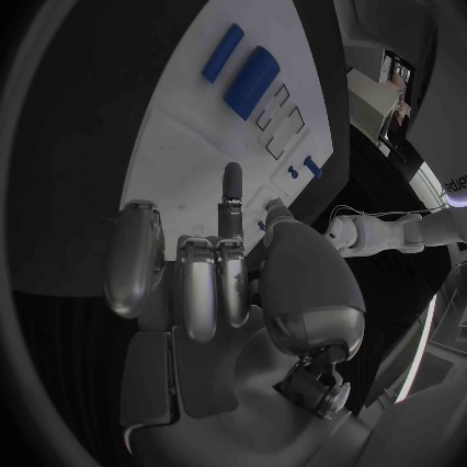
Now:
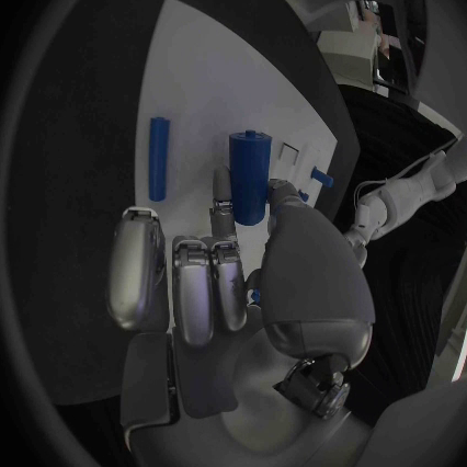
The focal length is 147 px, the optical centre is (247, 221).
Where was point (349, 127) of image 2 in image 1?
[346, 149]
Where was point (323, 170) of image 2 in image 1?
[317, 164]
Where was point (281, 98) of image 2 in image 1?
[305, 74]
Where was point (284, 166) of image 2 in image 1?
[289, 127]
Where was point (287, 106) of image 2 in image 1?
[307, 85]
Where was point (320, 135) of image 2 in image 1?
[323, 132]
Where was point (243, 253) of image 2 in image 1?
hidden
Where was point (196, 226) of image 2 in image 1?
[201, 125]
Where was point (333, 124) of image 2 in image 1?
[336, 133]
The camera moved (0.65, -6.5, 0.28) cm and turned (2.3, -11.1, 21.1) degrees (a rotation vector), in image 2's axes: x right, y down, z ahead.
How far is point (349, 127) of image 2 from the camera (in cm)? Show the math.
In image 1: (346, 149)
Lens distortion: too large to triangulate
Depth ≈ 31.9 cm
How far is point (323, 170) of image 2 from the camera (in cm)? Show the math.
In image 1: (317, 164)
Lens distortion: too large to triangulate
Depth ≈ 29.6 cm
